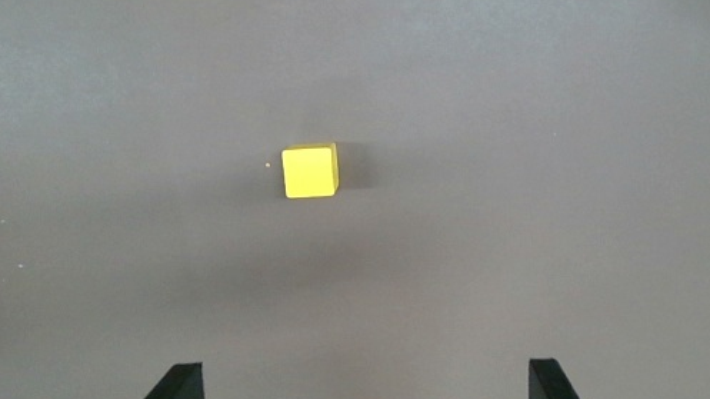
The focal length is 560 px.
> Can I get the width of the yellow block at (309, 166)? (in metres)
0.055 metres
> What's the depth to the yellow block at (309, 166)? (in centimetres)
55.0 centimetres
